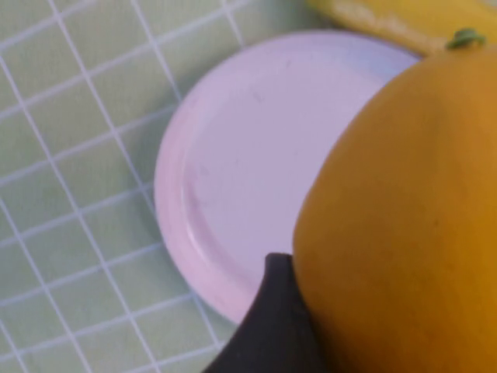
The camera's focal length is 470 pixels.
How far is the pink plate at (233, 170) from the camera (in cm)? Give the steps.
Physical size ≈ 15.7 cm
Edges: (177, 267), (332, 31)
Apparent size = √((332 − 177)² + (267 − 31)²) = 282 px
Distance from the camera = focal length × physical size ÷ apparent size = 470 × 15.7 ÷ 282 = 26.2 cm
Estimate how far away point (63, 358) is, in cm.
33.1
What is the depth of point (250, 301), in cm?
29.0
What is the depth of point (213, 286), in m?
0.286
